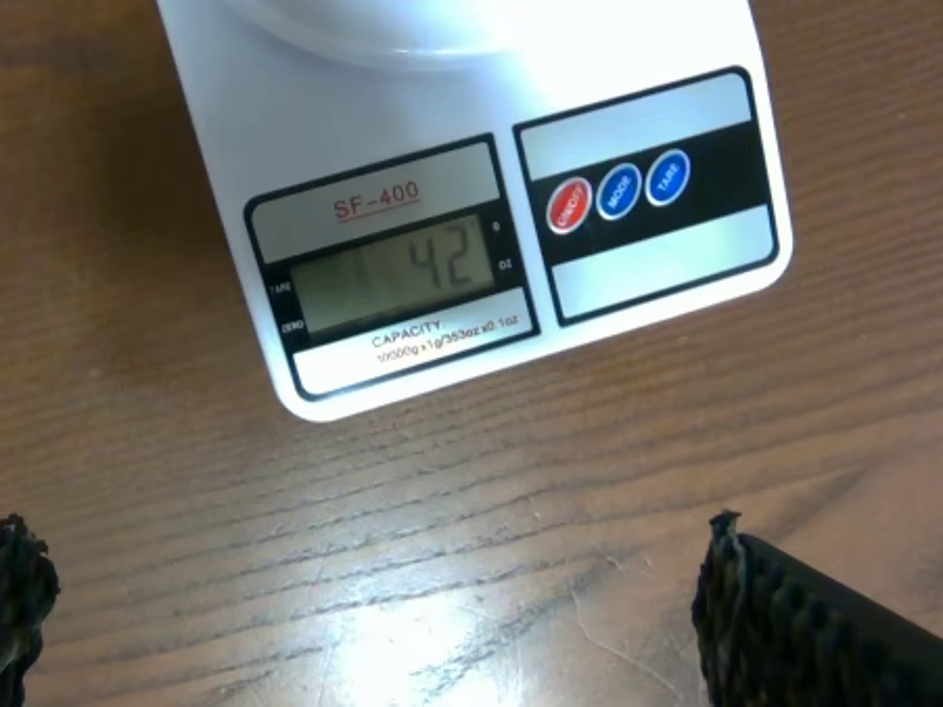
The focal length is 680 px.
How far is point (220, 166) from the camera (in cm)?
16.9
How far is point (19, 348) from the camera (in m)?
0.186
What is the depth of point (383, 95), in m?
0.171
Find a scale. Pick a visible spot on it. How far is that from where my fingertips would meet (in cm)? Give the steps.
Where the fingertips would meet: at (372, 572), depth: about 9.5 cm
Scale: at (492, 153), depth: about 17.6 cm
Ahead = object depth - fingertip depth = 17.6 - 9.5 = 8.1 cm
Right of the fingertips: about 3.0 cm
Down from the fingertips: about -8.0 cm
Straight-line distance = sqrt(ahead^2 + right^2 + down^2) = sqrt(8.1^2 + 3.0^2 + (-8.0)^2) = 11.8 cm
